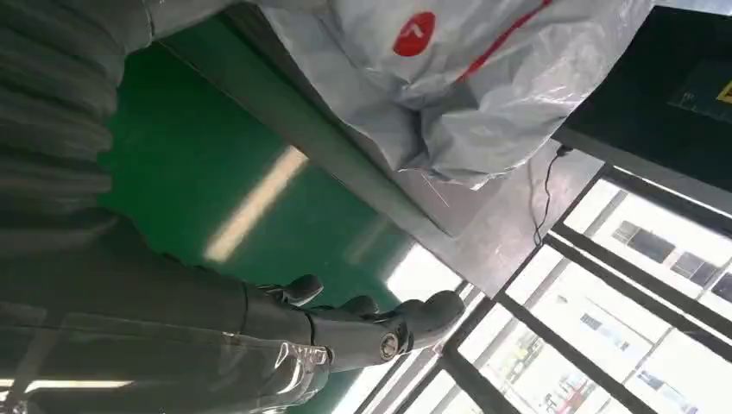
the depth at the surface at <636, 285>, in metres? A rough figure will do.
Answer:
That's 2.58 metres.
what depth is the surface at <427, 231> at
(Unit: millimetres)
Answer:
It's about 445 millimetres away.
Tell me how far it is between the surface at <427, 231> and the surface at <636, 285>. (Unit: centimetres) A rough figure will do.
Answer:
About 284 centimetres apart.
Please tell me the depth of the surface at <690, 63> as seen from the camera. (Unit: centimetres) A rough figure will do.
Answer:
Approximately 32 centimetres.
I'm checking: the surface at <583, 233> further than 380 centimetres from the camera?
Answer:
No.
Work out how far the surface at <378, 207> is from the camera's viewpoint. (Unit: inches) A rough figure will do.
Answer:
It's roughly 14 inches from the lens.
